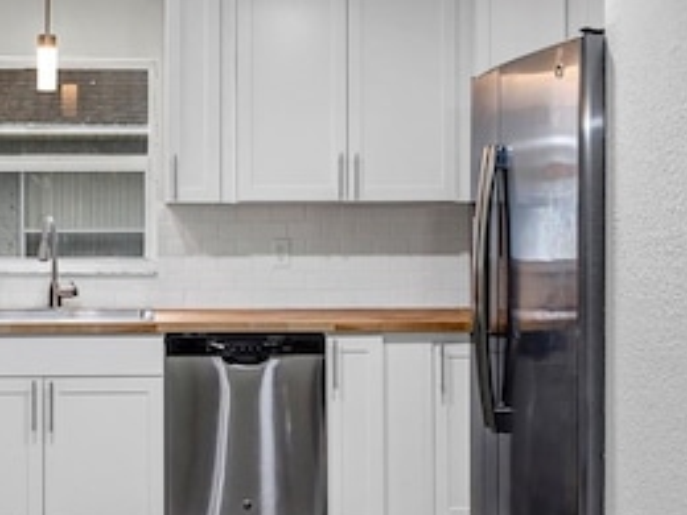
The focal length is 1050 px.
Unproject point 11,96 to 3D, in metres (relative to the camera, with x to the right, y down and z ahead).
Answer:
(-1.45, -0.70, 4.44)

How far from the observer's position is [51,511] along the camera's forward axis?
12.8ft

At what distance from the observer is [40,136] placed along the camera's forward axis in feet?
14.7

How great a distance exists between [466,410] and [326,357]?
580mm

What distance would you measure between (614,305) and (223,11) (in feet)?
7.63

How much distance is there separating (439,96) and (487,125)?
1152 mm

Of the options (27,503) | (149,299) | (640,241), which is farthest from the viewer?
(149,299)

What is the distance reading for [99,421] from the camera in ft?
12.8

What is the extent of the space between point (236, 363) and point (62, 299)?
92cm

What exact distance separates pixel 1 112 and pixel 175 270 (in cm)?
103

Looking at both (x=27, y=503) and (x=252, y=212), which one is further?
(x=252, y=212)

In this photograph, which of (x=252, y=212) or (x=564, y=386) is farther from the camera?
(x=252, y=212)

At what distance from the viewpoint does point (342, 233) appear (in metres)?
4.67

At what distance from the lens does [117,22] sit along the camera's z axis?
447cm

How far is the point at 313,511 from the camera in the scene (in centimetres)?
408

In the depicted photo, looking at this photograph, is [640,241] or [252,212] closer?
[640,241]

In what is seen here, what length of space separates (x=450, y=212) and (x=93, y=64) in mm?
1698

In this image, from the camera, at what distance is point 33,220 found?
450 cm

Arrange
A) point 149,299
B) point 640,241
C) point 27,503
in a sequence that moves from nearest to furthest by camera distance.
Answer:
point 640,241 → point 27,503 → point 149,299

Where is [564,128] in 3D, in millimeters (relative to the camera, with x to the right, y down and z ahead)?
(525, -316, 2634)

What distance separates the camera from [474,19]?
14.3 ft

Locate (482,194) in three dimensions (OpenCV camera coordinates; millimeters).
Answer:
(391, -186, 3120)

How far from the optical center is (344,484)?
13.5ft
